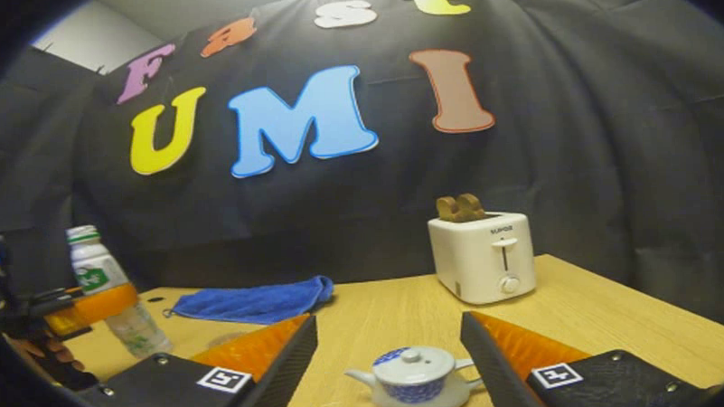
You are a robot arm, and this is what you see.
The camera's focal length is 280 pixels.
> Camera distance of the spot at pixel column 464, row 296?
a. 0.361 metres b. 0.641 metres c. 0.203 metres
a.
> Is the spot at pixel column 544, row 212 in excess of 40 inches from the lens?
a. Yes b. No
b.
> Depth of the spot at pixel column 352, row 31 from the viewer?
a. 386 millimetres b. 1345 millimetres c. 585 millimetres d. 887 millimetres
c.
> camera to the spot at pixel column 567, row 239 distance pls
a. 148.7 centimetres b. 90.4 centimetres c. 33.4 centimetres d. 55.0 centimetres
d.
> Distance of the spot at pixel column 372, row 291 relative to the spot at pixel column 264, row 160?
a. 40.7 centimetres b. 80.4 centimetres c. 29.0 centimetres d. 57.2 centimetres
a.
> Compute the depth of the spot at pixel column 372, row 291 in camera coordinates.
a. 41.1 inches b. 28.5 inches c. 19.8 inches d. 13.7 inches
c.
